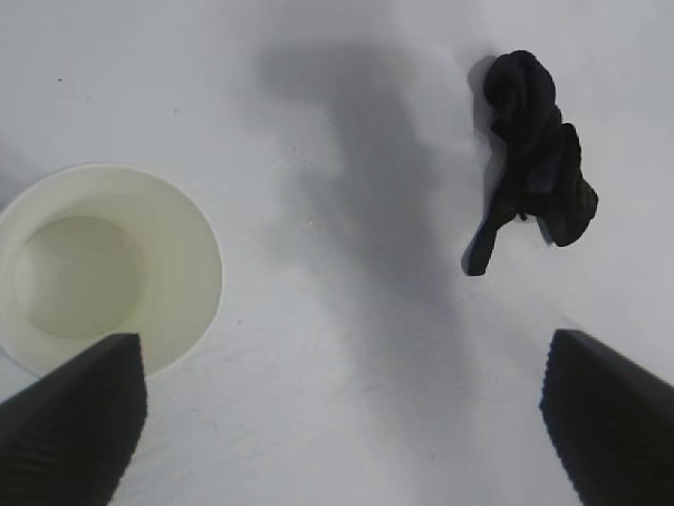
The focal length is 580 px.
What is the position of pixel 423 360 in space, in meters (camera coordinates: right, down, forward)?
(0.052, 0.064, 0.344)

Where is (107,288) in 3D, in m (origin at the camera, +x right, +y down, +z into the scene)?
(-0.100, 0.016, 0.256)

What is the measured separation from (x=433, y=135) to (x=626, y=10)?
23.2 cm

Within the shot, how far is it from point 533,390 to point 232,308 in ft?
0.722

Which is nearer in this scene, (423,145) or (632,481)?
(632,481)

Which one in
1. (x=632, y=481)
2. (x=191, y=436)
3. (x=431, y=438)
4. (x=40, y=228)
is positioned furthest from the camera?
(x=431, y=438)

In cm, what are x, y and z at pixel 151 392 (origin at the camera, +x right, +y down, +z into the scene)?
(-8.3, 6.3, 26.4)

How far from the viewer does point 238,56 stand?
294 mm

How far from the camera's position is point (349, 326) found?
0.320m

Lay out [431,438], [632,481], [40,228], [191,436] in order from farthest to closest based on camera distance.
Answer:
[431,438], [191,436], [40,228], [632,481]

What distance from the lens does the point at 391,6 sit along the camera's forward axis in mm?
344

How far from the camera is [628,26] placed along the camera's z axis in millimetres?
455

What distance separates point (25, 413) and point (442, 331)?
0.946 feet

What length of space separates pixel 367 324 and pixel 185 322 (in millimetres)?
136

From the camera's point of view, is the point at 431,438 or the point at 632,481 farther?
the point at 431,438

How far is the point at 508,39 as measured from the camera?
389 millimetres

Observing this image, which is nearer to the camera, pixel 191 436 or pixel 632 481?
pixel 632 481

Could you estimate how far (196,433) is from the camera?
0.898 ft

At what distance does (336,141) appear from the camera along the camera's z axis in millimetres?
321

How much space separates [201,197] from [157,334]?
3.27 inches

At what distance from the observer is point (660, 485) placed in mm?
85

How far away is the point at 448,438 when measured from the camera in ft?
1.149

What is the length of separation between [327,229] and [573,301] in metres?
0.204
